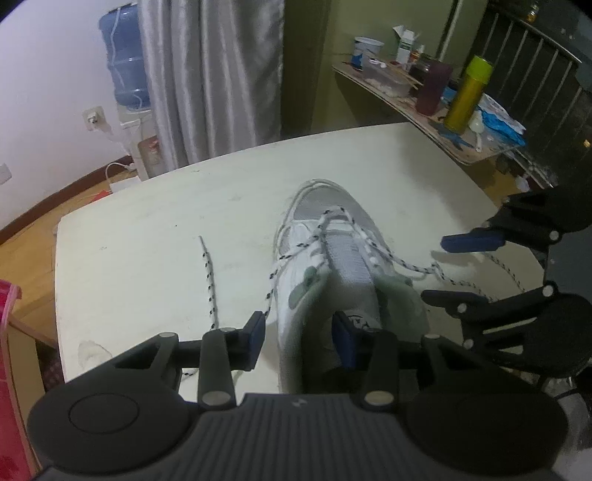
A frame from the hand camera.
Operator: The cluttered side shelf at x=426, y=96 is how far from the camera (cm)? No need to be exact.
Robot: 63cm
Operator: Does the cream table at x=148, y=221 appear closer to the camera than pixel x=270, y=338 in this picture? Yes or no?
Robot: no
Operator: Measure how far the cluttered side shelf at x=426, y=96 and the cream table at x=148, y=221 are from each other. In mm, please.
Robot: 752mm
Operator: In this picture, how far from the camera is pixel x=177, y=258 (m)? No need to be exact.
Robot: 0.25m
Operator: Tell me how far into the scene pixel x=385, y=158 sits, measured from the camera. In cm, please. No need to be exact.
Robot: 36cm
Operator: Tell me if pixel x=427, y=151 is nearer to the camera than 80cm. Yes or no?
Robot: yes
